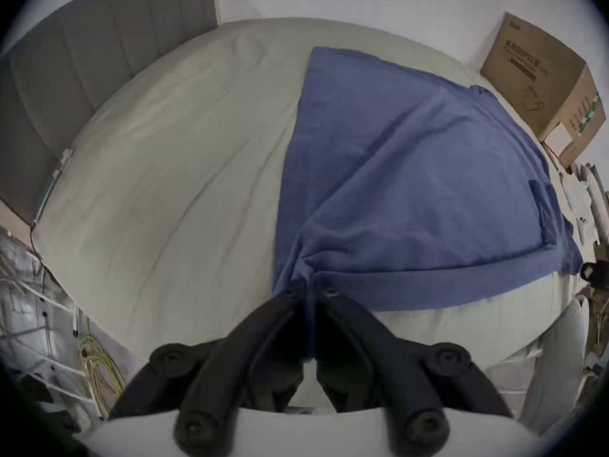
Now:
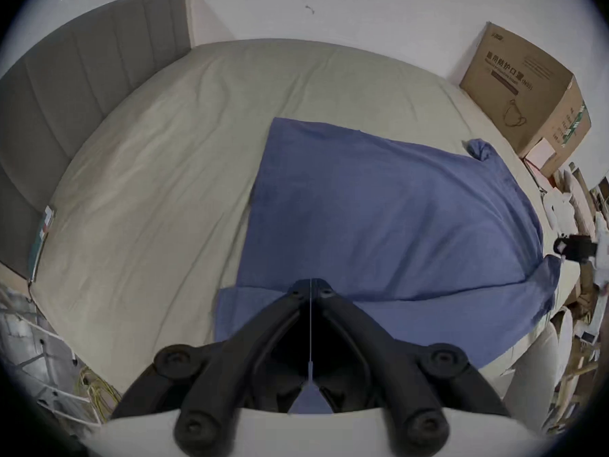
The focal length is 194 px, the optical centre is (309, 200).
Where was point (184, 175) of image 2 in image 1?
[224, 97]
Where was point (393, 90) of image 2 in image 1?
[418, 61]
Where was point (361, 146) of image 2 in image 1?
[395, 90]
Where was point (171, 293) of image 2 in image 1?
[196, 192]
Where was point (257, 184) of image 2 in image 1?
[301, 102]
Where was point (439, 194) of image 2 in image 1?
[470, 138]
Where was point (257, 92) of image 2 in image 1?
[292, 48]
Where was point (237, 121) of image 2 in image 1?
[276, 64]
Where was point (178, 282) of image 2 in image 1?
[208, 179]
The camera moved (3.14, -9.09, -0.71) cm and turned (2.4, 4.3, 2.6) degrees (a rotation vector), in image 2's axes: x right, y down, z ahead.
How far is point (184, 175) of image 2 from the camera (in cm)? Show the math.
Same point in image 1: (224, 97)
Lens distortion: too large to triangulate
Estimated depth ≈ 22.8 cm
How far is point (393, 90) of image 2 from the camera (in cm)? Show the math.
Same point in image 1: (418, 61)
Lens distortion: too large to triangulate
Estimated depth ≈ 45.7 cm
